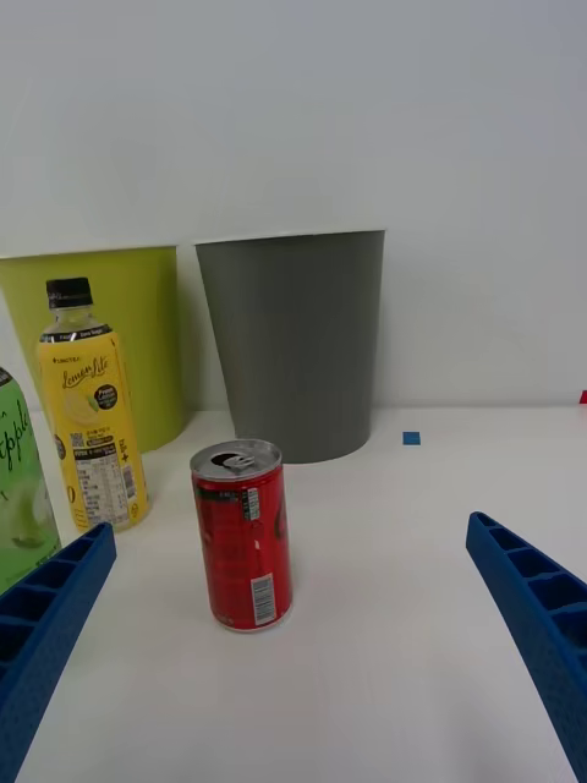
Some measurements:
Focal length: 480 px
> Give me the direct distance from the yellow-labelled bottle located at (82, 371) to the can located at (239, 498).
17.8 centimetres
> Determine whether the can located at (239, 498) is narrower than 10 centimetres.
yes
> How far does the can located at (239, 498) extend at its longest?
11.2 centimetres
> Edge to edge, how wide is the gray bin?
16.3 centimetres
